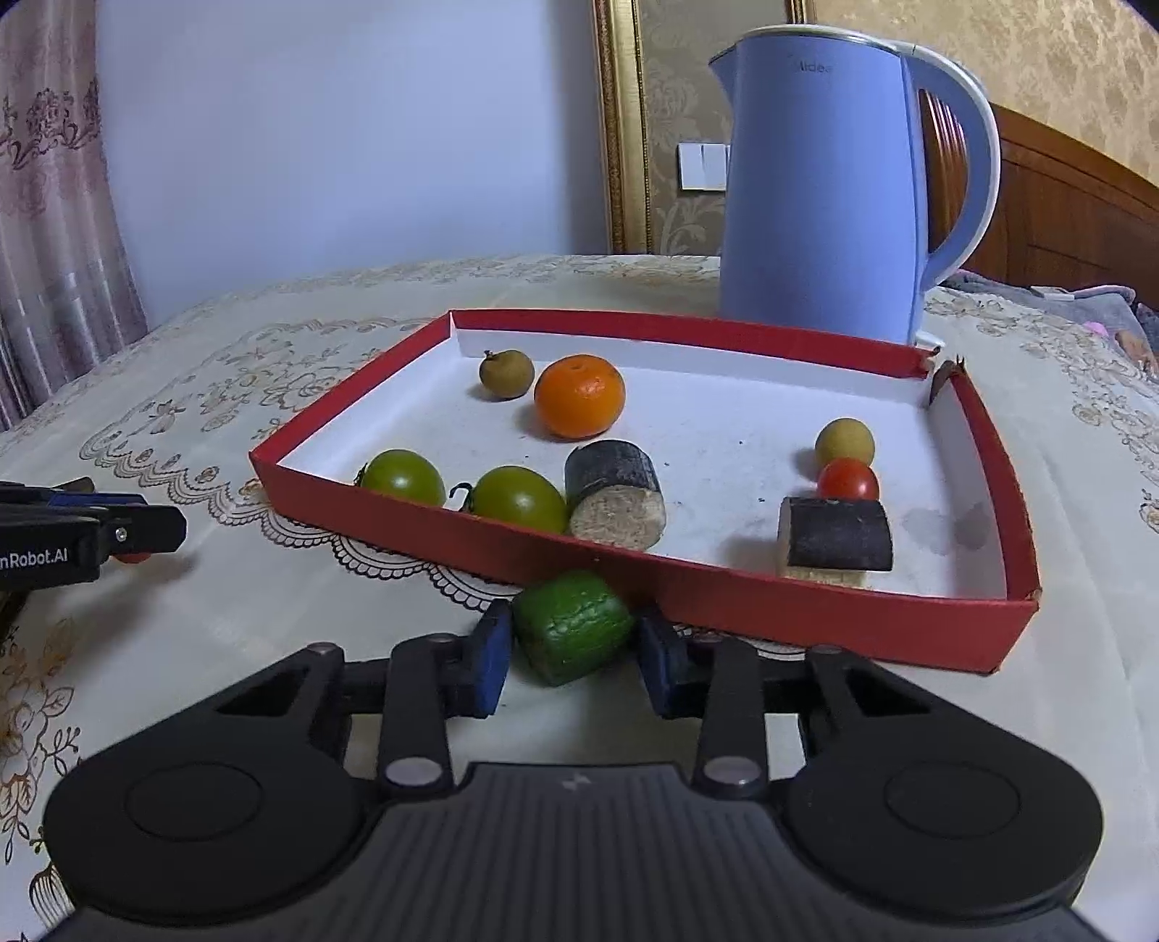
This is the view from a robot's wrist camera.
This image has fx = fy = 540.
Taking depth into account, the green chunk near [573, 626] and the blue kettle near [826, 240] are 28.6 cm apart.
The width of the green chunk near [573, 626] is 3.0 cm.
